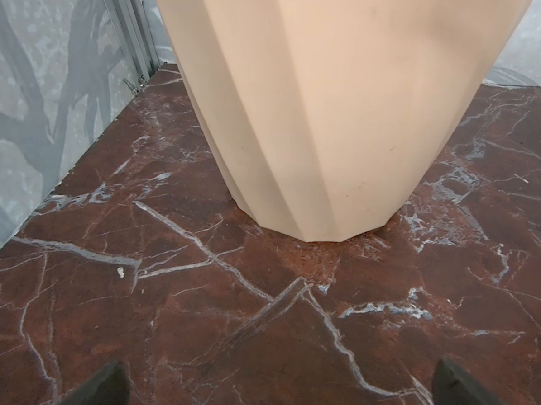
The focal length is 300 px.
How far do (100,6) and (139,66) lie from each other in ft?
0.248

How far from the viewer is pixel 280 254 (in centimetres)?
21.4

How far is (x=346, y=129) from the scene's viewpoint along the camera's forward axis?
13.2 cm

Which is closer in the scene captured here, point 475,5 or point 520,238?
point 475,5

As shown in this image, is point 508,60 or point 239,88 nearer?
point 239,88

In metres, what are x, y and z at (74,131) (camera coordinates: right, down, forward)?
(-0.227, -0.077, 0.360)

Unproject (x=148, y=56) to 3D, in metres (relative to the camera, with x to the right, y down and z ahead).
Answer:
(-0.172, -0.193, 0.436)

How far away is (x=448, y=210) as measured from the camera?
0.233 m

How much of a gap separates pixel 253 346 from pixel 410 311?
9.7cm

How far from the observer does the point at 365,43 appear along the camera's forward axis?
0.103 meters

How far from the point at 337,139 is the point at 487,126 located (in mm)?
252

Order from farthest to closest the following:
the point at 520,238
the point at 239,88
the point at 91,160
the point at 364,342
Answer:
the point at 91,160
the point at 520,238
the point at 364,342
the point at 239,88

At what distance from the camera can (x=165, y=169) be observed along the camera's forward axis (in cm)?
27.7

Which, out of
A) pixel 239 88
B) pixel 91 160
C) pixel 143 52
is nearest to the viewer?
pixel 239 88

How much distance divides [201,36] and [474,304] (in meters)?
0.205

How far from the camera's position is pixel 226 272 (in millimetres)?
207

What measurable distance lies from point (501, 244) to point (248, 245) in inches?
7.08

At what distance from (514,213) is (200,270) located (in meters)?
0.239

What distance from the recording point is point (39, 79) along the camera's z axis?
1.022ft

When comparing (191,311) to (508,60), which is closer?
(191,311)

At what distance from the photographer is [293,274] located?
0.204 meters

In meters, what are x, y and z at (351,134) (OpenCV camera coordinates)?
(0.036, -0.028, 0.135)

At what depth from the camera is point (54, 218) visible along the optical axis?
0.245 m
